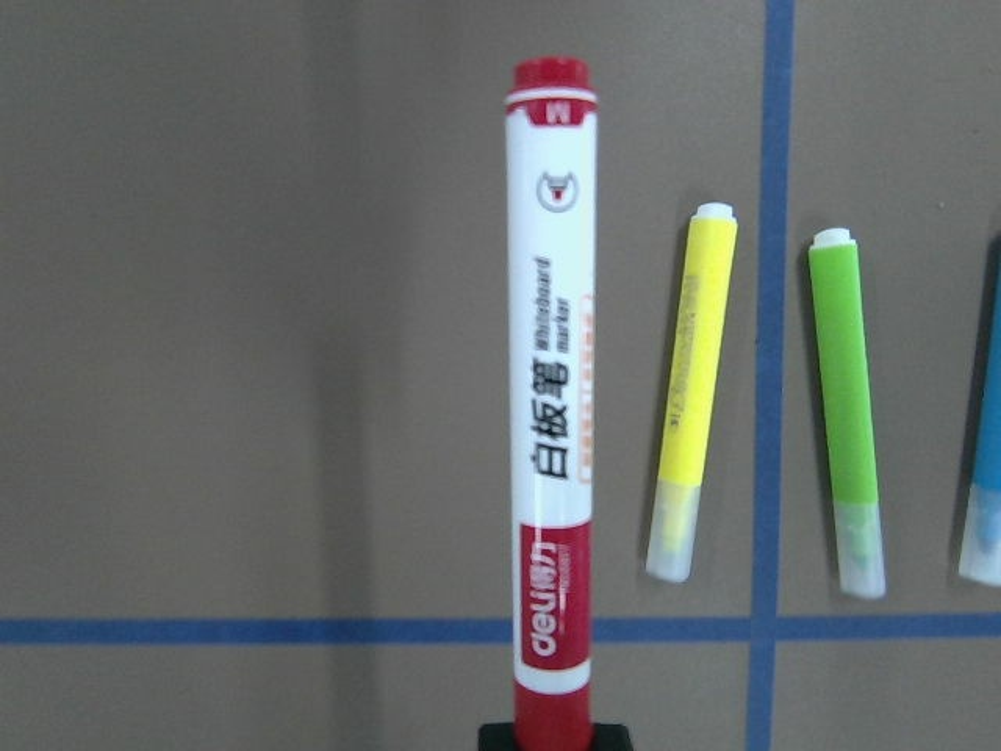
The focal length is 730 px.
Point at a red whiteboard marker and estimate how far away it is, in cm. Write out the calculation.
Location: (551, 102)
Endpoints: (510, 405), (593, 403)
Size in pixels = sqrt((593 - 510)**2 + (405 - 403)**2) = 83 px
Actual size ~ 1.4 cm
Distance = focal length * actual size / size in pixels = 730 * 1.4 / 83 = 12.3 cm
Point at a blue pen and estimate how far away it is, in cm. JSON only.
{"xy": [981, 535], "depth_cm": 25.4}
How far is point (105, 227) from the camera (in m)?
0.231
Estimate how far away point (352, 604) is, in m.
0.250
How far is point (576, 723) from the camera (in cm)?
13.4
